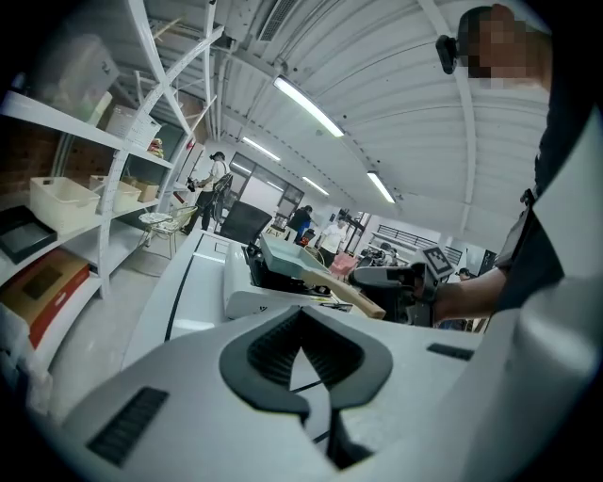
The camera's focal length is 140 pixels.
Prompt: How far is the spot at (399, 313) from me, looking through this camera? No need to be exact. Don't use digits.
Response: Nineteen centimetres

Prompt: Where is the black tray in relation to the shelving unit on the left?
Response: The black tray is on one of the shelves of the unit.

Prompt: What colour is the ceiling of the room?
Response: The ceiling is white.

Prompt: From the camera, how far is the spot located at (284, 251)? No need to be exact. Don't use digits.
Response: Forty-six centimetres

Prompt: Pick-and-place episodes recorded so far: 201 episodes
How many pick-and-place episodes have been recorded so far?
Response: 201 episodes

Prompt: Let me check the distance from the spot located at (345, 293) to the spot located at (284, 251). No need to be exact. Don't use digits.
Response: Thirty-one centimetres

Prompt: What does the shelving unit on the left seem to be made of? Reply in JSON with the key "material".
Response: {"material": "metal"}

